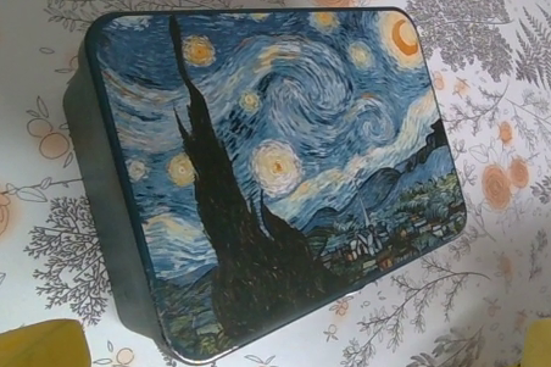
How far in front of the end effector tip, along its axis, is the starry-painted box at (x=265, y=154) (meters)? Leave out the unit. 0.106
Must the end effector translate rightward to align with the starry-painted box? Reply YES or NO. NO.
